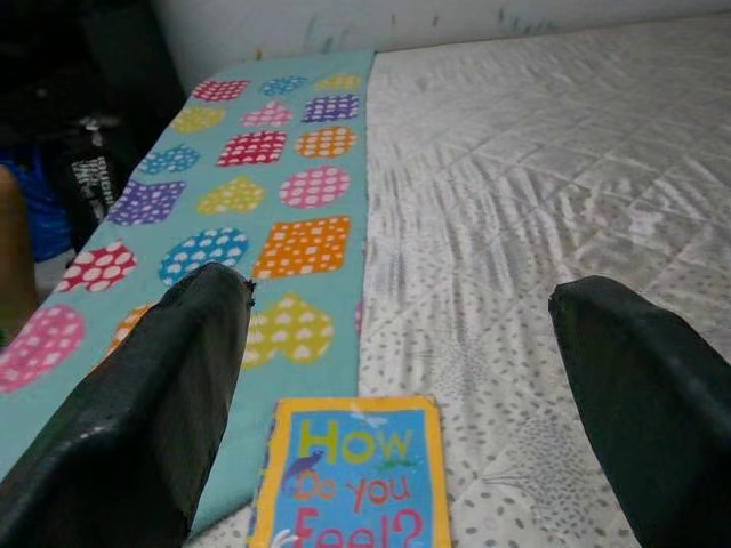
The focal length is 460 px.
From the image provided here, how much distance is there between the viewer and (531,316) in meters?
0.526

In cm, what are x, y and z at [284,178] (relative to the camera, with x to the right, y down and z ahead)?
(-14.5, -16.6, 84.3)

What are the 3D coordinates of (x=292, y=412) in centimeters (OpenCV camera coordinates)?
(-7.1, 14.0, 45.9)

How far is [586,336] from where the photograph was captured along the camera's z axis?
8.9cm

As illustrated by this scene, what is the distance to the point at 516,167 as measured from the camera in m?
0.772

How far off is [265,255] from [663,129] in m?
0.717

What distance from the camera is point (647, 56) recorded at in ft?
3.551

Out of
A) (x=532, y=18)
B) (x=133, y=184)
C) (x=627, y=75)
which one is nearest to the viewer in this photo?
(x=133, y=184)

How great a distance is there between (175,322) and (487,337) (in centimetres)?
47.7

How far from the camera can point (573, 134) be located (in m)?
0.836

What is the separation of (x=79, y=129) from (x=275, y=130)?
0.524m

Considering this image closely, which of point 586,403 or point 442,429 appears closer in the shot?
point 586,403

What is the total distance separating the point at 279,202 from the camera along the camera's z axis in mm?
787

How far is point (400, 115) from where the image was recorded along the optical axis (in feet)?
3.226

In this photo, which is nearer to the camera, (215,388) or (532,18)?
(215,388)

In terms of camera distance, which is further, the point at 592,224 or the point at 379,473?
the point at 592,224

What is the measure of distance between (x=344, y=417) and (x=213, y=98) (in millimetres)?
963

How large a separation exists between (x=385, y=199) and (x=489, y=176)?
0.176 metres

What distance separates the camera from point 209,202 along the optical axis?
2.666ft

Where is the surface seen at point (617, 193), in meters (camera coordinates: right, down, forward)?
(0.372, -0.113, 0.683)

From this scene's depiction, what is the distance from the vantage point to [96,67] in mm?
1041

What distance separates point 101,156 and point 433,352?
3.363 ft

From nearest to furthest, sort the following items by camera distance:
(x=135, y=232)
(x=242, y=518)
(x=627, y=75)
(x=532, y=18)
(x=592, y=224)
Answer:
(x=242, y=518) < (x=592, y=224) < (x=135, y=232) < (x=627, y=75) < (x=532, y=18)
